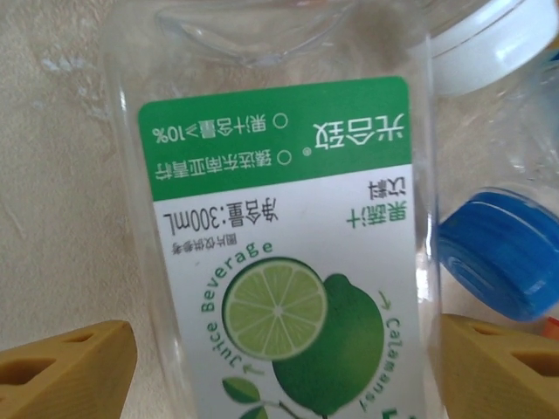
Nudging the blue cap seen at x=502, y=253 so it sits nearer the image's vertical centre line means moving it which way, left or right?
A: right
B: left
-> B
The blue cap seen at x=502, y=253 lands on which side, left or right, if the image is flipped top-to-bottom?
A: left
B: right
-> B
